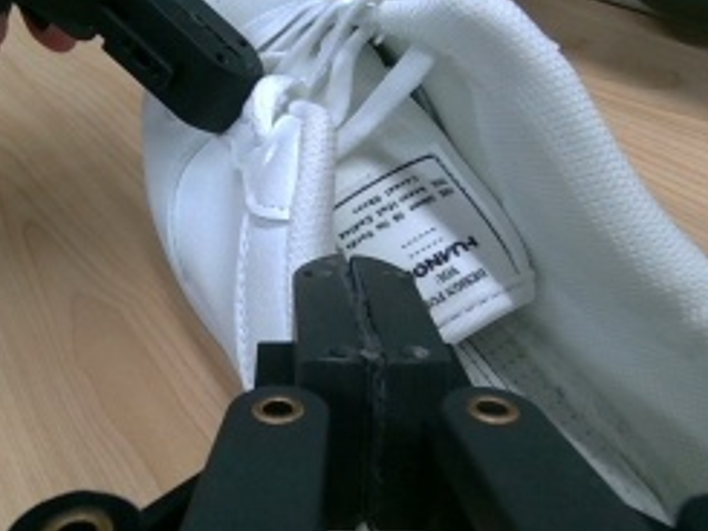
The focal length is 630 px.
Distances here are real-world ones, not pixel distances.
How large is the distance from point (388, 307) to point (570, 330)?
6.3 cm

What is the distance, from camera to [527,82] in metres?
0.114

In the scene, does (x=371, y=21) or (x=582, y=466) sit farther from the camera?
(x=371, y=21)

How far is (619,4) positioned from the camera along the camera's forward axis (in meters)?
0.278

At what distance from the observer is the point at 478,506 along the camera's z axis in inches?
2.46

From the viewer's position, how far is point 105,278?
24.0 centimetres

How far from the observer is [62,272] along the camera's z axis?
0.811ft

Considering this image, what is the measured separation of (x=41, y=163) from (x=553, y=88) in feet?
0.865

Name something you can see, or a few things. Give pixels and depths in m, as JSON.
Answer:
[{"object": "printed label", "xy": [429, 240], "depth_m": 0.144}]

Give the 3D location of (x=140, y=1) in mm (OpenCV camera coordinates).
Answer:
(-55, -68, 157)

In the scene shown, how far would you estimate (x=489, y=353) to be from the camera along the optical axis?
162 mm

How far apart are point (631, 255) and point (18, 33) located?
412 mm

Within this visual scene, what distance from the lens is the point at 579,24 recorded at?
27.9 cm

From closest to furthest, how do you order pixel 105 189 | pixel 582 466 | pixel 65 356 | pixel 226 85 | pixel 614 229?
pixel 582 466 → pixel 614 229 → pixel 226 85 → pixel 65 356 → pixel 105 189

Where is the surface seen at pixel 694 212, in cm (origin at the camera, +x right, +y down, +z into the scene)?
(10.7, -1.7, 20.9)

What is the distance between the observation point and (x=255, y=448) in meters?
0.063

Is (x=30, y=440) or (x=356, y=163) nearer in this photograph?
(x=356, y=163)

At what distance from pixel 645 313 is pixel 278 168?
8.0 centimetres
